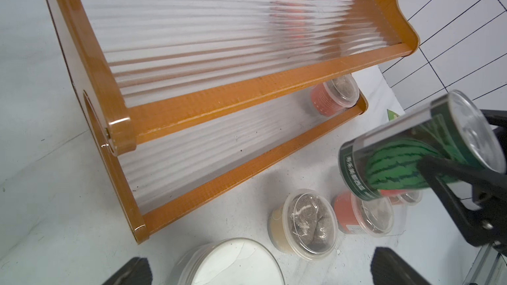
- fingertip-to-tin can near [400, 162] distance (cm): 17.0
